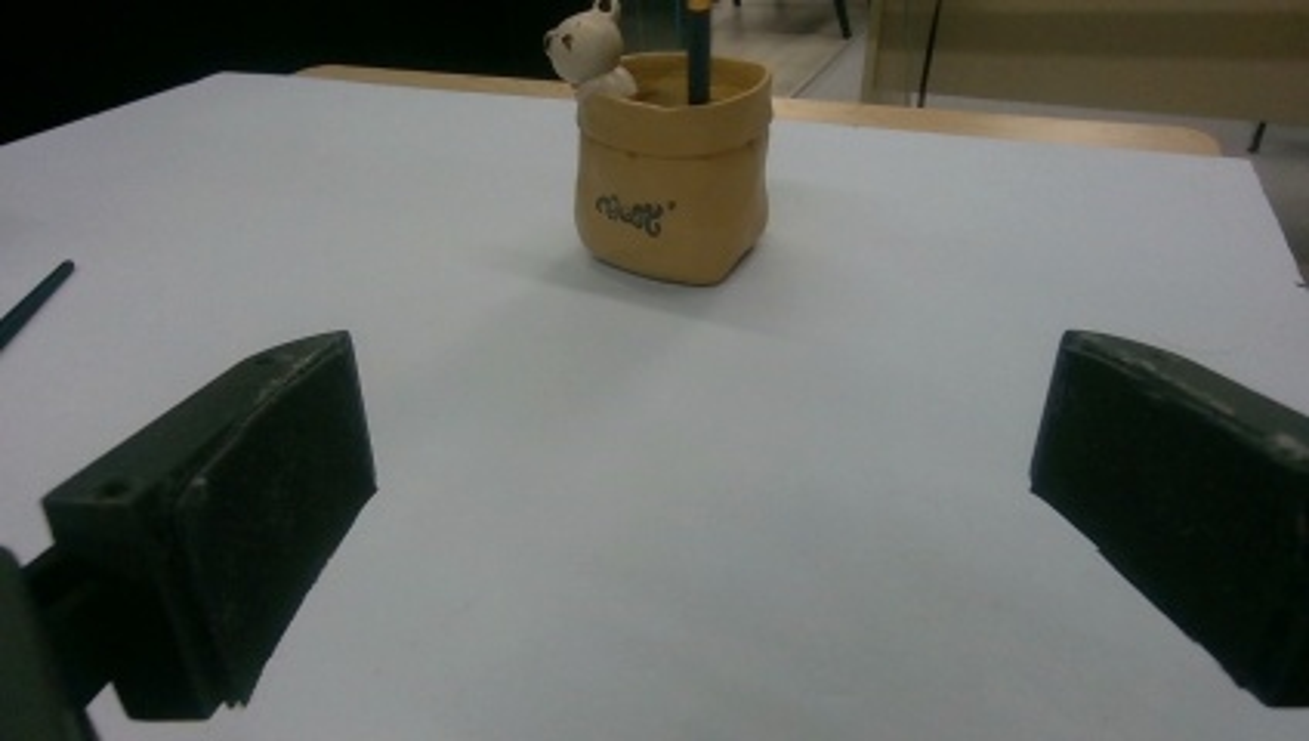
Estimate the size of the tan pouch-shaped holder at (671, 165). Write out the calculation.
Actual size ≈ 10.1 cm
Edges: (669, 278), (676, 53)
Size in the image = √((676 - 669)² + (278 - 53)²) = 225 px
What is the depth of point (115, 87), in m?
1.092
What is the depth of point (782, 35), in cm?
320.6
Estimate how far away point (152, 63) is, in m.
1.124
